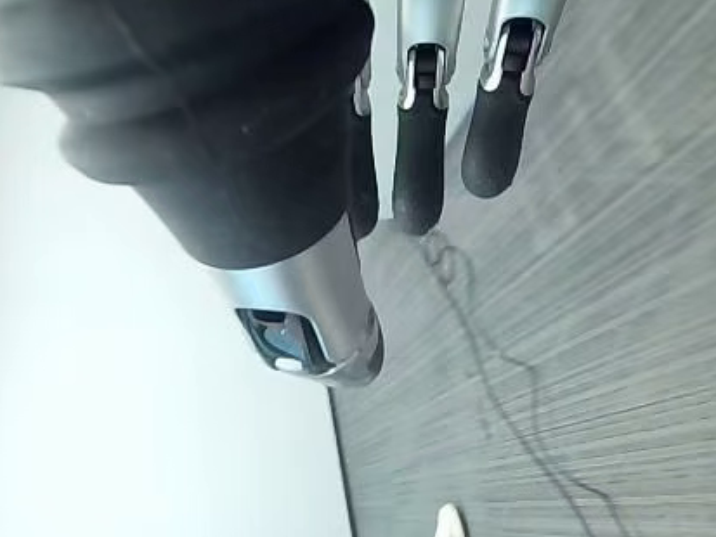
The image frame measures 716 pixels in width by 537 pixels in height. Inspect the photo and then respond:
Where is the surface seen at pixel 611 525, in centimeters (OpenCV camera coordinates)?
(56.5, 57.7, 121.9)

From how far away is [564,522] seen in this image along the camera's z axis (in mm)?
1383

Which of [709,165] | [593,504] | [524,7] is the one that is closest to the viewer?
[524,7]

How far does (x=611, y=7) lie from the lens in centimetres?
108.9

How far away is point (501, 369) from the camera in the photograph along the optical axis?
5.258 feet

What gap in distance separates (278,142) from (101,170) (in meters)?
0.023

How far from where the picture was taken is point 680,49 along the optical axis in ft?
3.111

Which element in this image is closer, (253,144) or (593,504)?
(253,144)

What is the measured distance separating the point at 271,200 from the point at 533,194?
1.402 meters

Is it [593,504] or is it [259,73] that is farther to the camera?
[593,504]

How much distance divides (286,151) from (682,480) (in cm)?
121.3

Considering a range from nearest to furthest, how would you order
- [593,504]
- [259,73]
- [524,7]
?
[259,73], [524,7], [593,504]

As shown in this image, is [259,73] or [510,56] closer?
[259,73]

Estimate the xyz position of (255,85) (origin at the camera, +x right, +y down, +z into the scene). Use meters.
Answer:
(-0.012, -0.022, 0.062)

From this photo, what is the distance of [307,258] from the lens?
98mm

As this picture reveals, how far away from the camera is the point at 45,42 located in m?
0.054

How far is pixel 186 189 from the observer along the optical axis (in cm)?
6.9

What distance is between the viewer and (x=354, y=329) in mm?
164

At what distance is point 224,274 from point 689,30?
1.101 meters

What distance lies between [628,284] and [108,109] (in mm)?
1201

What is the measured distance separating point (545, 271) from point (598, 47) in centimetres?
52.4

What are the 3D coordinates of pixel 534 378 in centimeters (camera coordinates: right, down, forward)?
(47.3, 29.6, 144.7)

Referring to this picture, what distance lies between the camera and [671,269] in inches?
39.69
